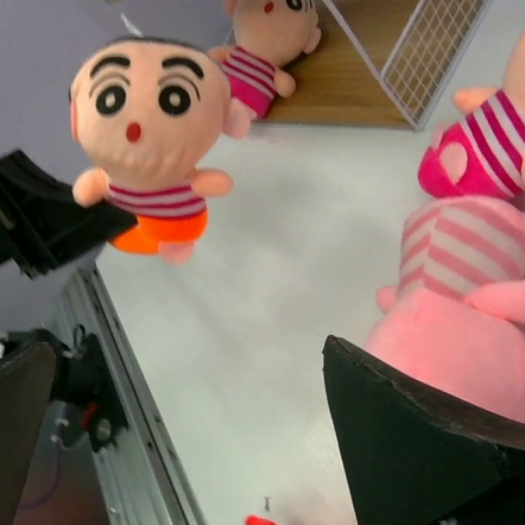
- If the doll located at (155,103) rolls and bumps the pink animal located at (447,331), does the pink animal get pushed right or left as the camera sees it?
1. right 2. left
- 1
- Suppose the doll gets towed away from the pink animal. Which side of the doll is at the front, right or left?
1. left 2. right
- 1
